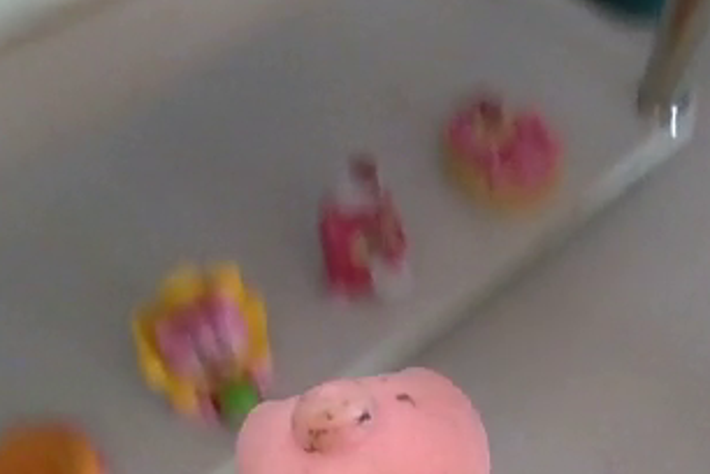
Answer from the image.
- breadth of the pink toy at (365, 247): 0.04 metres
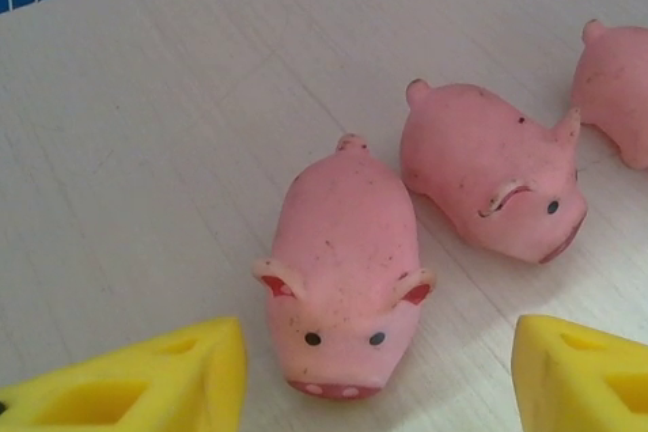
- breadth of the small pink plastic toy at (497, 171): 0.04 metres
